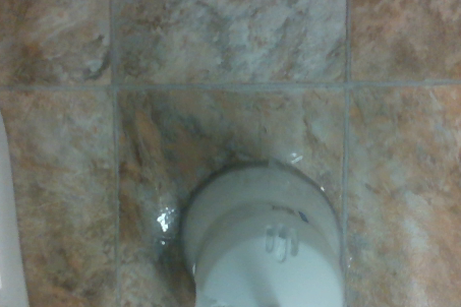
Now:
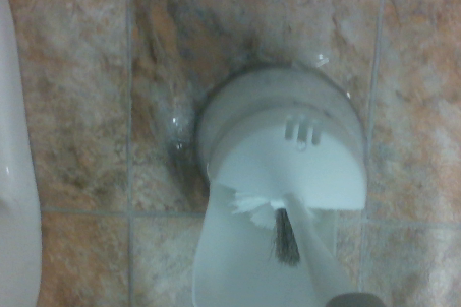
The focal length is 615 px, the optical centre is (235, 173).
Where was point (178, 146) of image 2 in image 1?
[164, 243]
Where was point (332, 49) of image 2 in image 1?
[304, 147]
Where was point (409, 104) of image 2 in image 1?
[379, 196]
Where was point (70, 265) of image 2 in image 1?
out of view
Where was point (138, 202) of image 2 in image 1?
[126, 302]
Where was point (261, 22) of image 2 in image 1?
[238, 126]
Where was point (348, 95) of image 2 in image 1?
[322, 188]
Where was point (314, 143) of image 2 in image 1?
[293, 254]
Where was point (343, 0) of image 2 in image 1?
[312, 104]
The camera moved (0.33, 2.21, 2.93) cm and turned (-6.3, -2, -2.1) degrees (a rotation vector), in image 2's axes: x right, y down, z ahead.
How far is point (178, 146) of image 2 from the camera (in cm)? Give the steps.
Match in image 1: (164, 243)
Lens distortion: small
Without the rotation = (164, 243) rotated by (6.3, 2, 2.1) degrees = (185, 173)
Disparity in y = 173 − 146 = 27 px
Pixels from centre = 173 − 173 = 0 px
Depth = (focal length × move down − pixels from centre × move ahead) ÷ disparity = (615 × 2.21 − 0 × 2.93) ÷ 27 = (1359.15 − 0) ÷ 27 = 1359.15 ÷ 27 = 50.3 cm
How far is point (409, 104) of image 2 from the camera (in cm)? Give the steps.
Match in image 1: (379, 196)
Lens distortion: small
Without the rotation = (379, 196) rotated by (6.3, 2, 2.1) degrees = (402, 134)
Disparity in y = 134 − 104 = 30 px
Pixels from centre = 134 − 173 = -39 px
Depth = (focal length × move down − pixels from centre × move ahead) ÷ disparity = (615 × 2.21 − (-39) × 2.93) ÷ 30 = (1359.15 − (-114.27)) ÷ 30 = 1473.42 ÷ 30 = 49.1 cm
